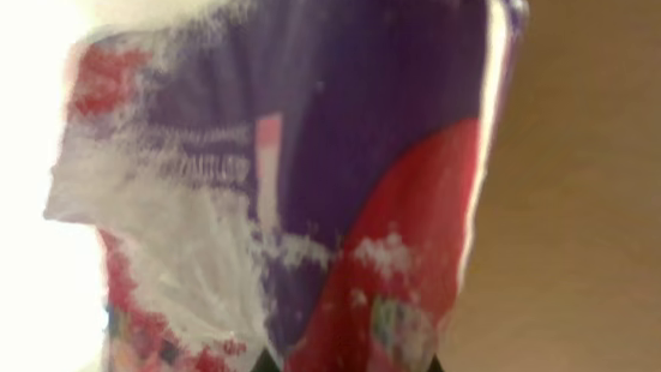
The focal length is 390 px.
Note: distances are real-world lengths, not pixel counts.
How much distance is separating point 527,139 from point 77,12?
0.287m

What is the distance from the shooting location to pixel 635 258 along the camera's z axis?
189 mm

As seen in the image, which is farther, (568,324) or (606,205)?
(568,324)

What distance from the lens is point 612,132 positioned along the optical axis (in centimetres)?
18.4

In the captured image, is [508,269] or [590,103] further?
[508,269]

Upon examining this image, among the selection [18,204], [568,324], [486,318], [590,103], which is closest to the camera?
[590,103]

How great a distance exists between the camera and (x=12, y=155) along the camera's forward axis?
0.293m

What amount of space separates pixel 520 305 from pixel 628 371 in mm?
59

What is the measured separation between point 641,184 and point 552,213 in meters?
0.042

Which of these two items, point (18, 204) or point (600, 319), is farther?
point (18, 204)

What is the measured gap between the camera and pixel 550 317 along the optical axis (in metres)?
0.221

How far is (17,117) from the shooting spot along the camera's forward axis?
276 mm

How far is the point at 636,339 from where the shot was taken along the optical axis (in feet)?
0.645

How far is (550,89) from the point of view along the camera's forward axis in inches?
7.73

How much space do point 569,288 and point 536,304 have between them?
21mm

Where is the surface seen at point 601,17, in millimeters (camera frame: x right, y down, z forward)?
(128, -79, 177)

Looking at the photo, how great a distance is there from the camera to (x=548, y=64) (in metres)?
0.194

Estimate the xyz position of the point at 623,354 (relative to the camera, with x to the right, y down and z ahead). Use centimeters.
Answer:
(15.6, 9.0, 20.2)

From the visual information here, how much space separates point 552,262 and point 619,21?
12.6 centimetres

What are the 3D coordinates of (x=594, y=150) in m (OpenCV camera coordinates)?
(0.133, -0.018, 0.190)

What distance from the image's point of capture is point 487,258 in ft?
0.778

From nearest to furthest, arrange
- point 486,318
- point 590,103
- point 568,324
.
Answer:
point 590,103 < point 568,324 < point 486,318

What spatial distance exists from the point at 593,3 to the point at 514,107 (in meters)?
0.059
